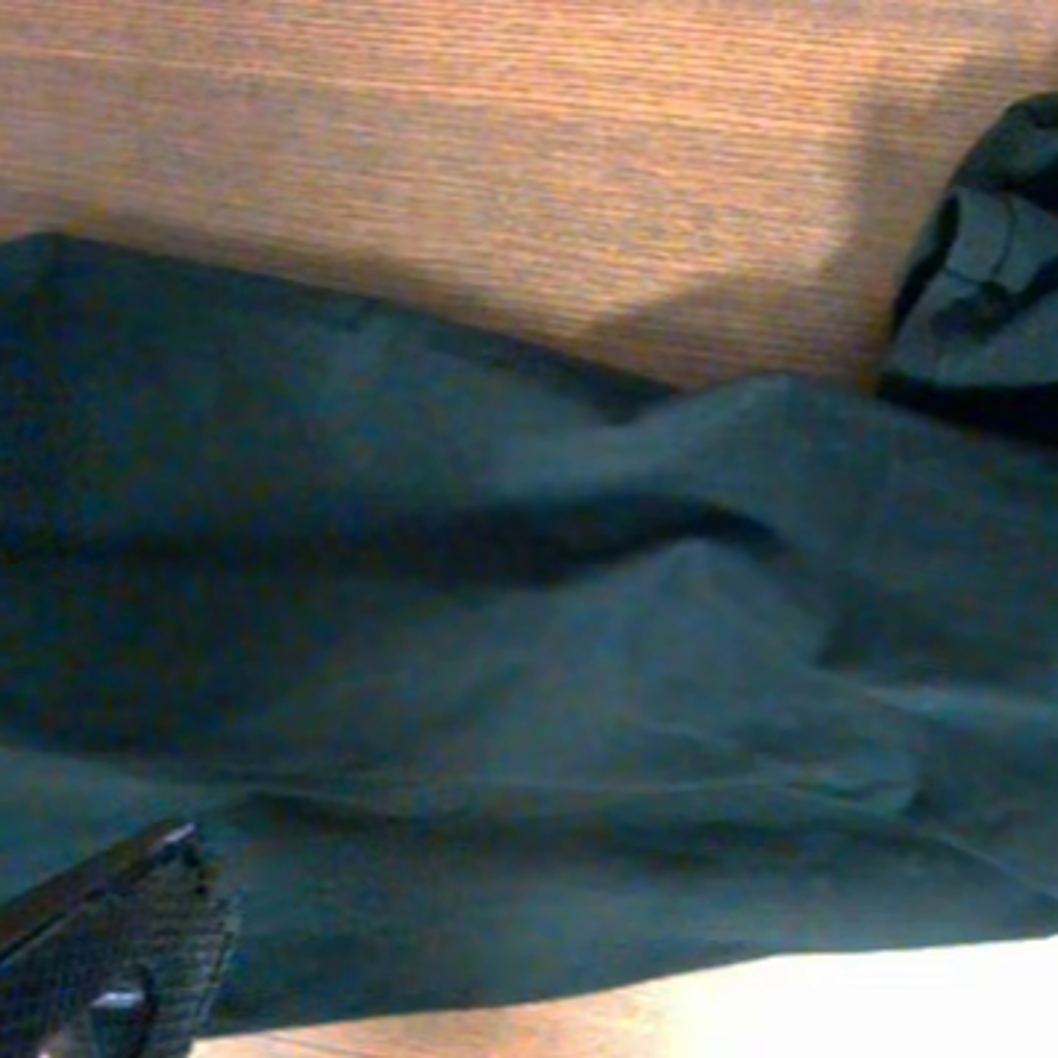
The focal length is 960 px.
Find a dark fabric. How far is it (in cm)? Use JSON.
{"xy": [627, 680], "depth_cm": 32.3}
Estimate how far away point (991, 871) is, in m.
0.312
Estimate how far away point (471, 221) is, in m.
0.311
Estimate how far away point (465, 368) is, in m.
0.315
